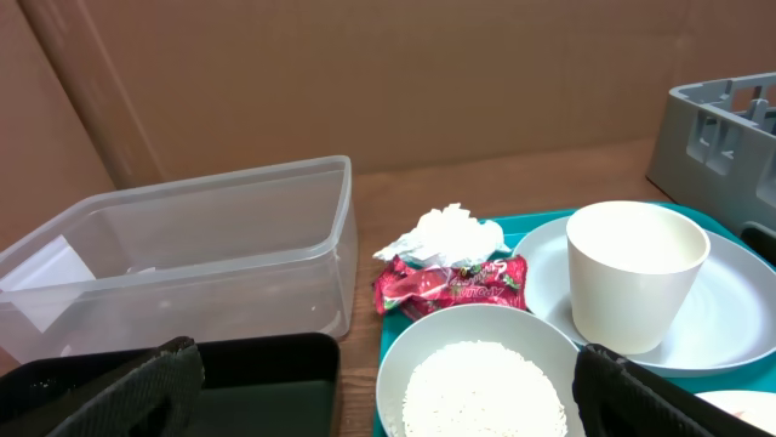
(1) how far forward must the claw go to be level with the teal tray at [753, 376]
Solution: ~104 millimeters
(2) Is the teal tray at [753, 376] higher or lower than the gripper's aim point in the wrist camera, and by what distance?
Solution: down by 121 millimeters
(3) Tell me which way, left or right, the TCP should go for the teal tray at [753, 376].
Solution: right
